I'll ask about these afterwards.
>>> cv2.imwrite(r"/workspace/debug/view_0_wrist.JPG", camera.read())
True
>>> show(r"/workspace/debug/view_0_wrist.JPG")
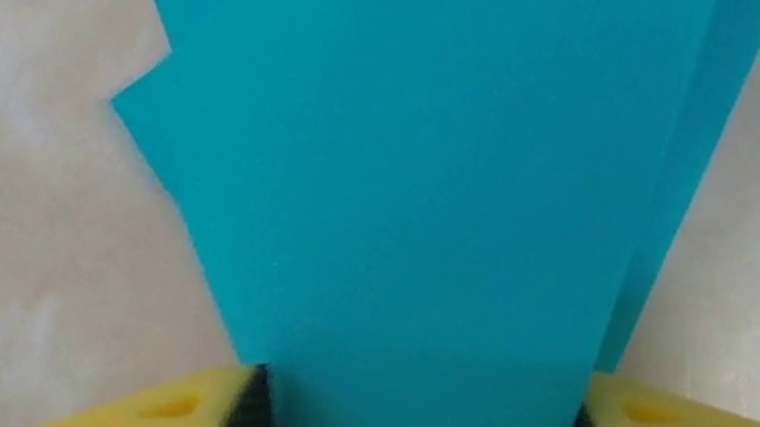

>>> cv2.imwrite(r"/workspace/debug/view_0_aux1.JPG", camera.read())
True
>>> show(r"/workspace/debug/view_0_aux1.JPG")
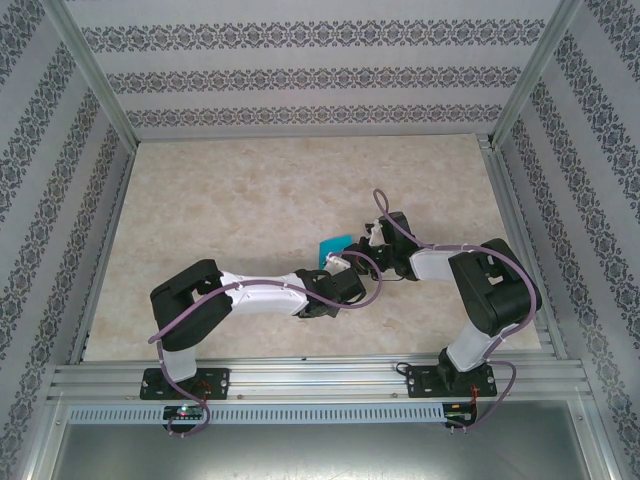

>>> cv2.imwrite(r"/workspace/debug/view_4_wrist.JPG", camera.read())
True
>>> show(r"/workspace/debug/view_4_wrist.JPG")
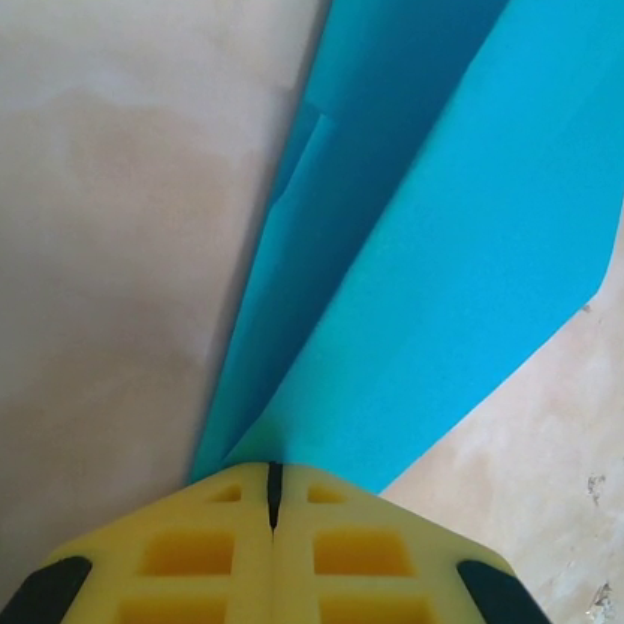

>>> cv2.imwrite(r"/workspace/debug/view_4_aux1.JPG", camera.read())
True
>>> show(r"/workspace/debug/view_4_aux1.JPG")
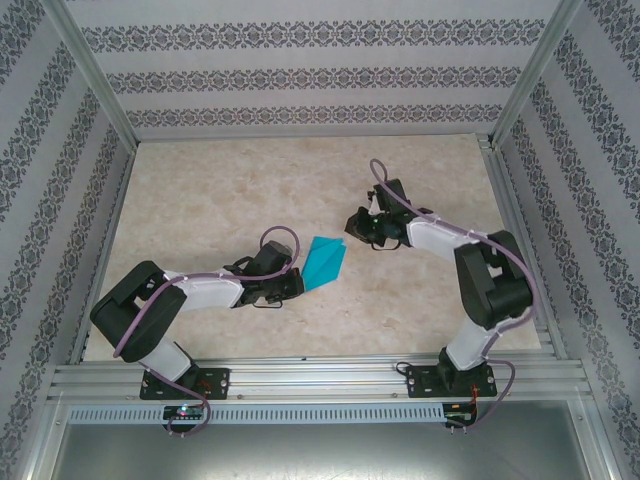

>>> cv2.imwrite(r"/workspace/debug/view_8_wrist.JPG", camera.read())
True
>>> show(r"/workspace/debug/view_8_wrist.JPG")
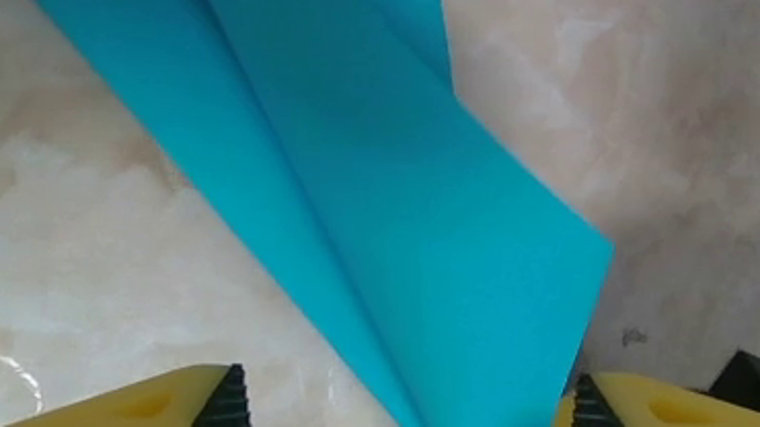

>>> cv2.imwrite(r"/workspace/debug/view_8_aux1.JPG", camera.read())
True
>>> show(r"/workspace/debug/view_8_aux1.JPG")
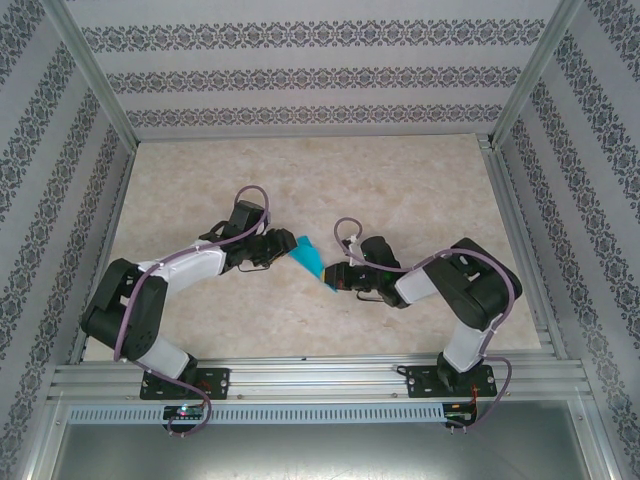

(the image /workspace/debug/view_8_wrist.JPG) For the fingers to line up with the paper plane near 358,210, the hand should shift 10 mm to the left.
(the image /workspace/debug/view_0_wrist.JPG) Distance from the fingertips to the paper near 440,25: 45 mm.
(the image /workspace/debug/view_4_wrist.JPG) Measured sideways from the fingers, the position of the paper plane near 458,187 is 30 mm to the right.
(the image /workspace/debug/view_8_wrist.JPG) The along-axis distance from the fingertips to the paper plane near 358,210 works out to 60 mm.
